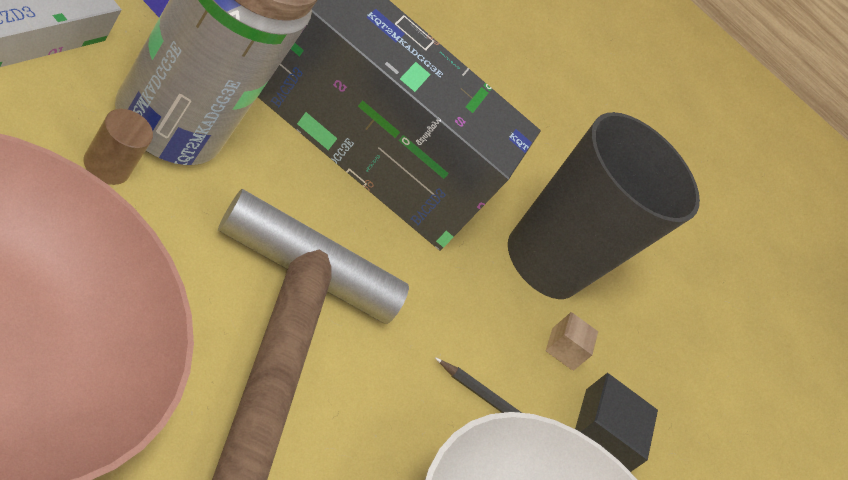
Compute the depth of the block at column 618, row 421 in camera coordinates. 0.716 meters
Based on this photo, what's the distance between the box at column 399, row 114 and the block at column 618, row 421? 0.228 meters
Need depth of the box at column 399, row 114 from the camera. 0.711 meters
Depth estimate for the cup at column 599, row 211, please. 0.723 meters
